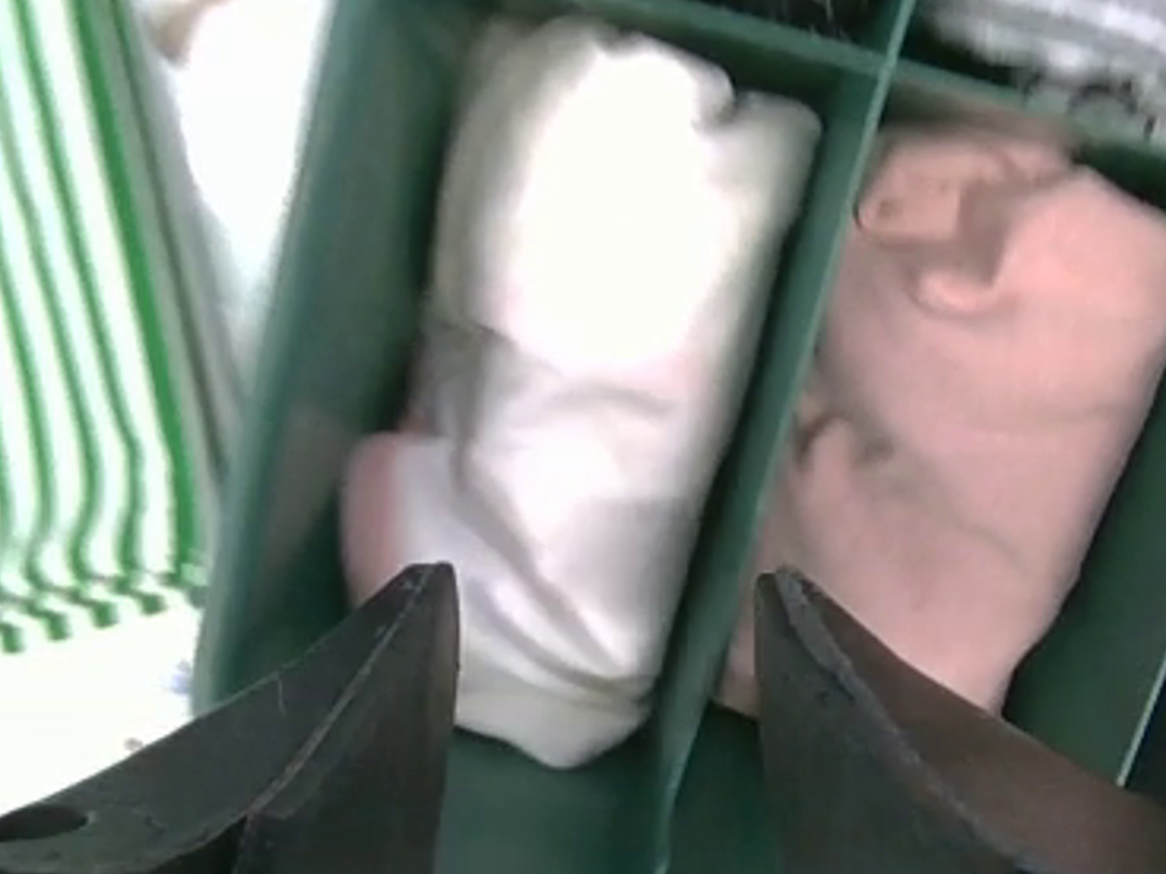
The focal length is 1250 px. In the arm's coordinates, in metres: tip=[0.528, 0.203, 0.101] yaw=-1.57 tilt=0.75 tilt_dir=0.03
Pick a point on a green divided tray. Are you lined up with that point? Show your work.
Green divided tray: at (632, 862)
Going straight down, the gripper lands at: (606, 538)
Error right in the picture: about 0.004 m
Error up in the picture: about -0.043 m
Picture right, in the arm's axes = (cos(yaw), sin(yaw)) = (cos(-1.57), sin(-1.57)) = (0.001, -1.000)
Picture up, in the arm's axes = (-sin(yaw), cos(yaw)) = (1.000, 0.001)
Move = error right * picture right + error up * picture up = 0.004 * (0.001, -1.000) + (-0.043) * (1.000, 0.001) = (-0.043, -0.004) m
Goal = tip + move = (0.528, 0.203) + (-0.043, -0.004) = (0.485, 0.199) m
Distance to move = sqrt((-0.043)^2 + (-0.004)^2) = 0.043 m
Lined up (within 0.02 m)? 0.043 >= 0.02, so no
